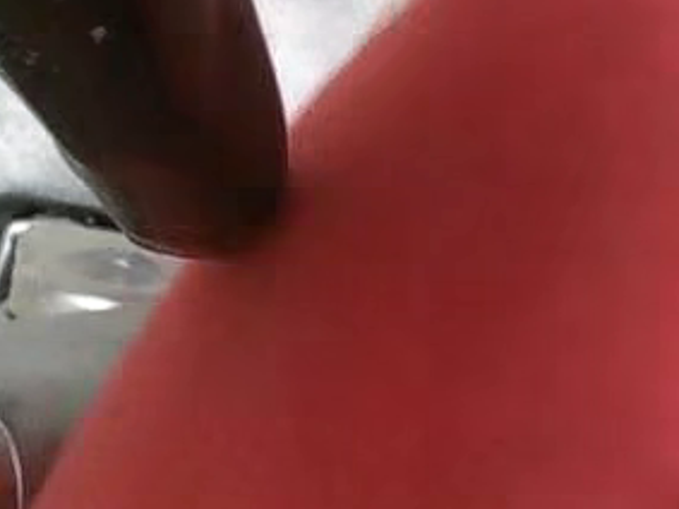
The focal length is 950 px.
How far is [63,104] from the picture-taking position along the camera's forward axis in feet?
0.23

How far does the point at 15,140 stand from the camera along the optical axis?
27.17 inches

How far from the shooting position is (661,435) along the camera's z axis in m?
0.07

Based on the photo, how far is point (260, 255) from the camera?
0.304 ft

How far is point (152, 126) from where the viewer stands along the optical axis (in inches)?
2.86

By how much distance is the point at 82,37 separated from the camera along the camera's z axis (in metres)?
0.06

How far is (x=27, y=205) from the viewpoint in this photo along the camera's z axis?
0.69 m

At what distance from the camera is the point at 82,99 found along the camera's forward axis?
0.07m
